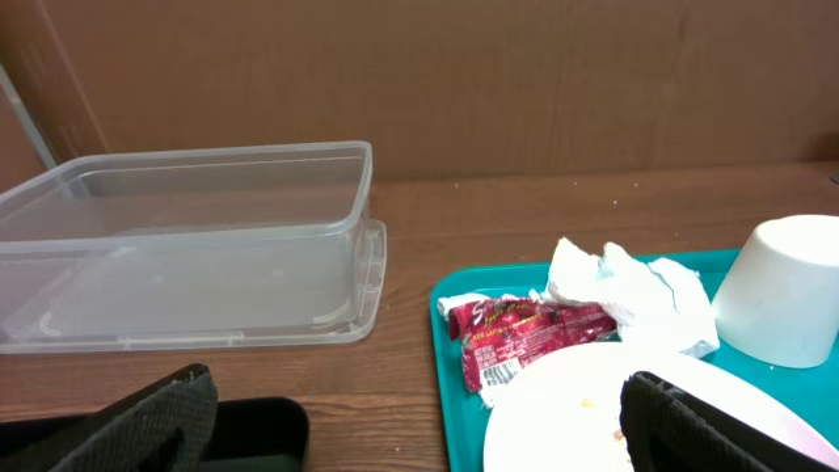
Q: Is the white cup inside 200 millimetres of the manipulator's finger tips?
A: no
